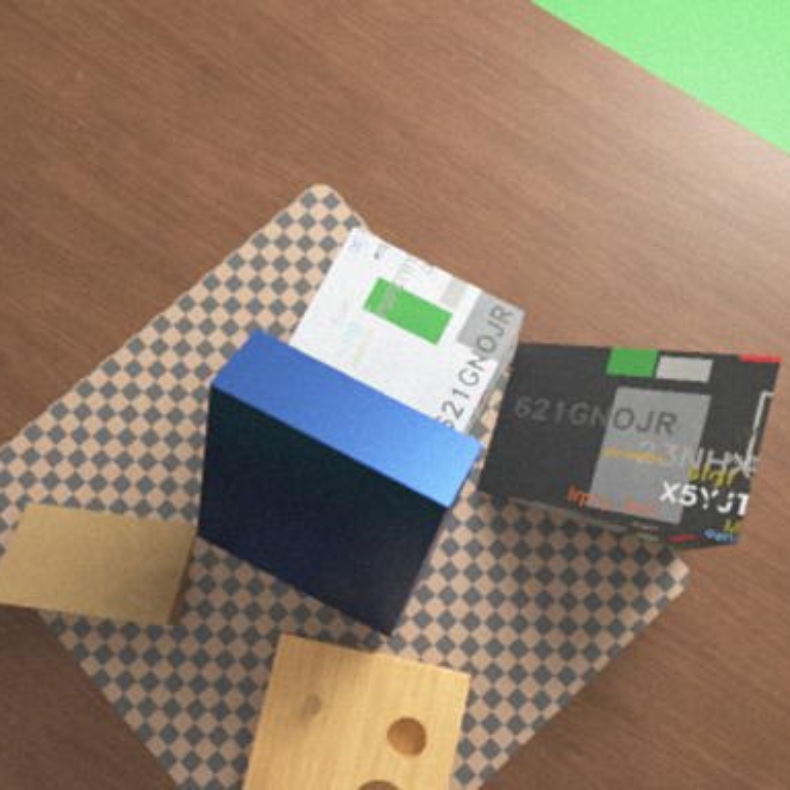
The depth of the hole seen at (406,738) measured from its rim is 0.6 inches.
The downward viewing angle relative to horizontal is 79 degrees.
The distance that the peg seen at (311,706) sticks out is 0.3 inches.
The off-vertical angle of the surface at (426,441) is 59 degrees.
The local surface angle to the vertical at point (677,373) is 48 degrees.
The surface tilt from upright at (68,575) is 64 degrees.
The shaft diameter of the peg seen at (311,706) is 0.5 inches.
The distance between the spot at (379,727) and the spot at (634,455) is 9.5 inches.
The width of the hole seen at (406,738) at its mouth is 1.0 inches.
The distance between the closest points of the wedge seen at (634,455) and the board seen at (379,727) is 4.7 inches.
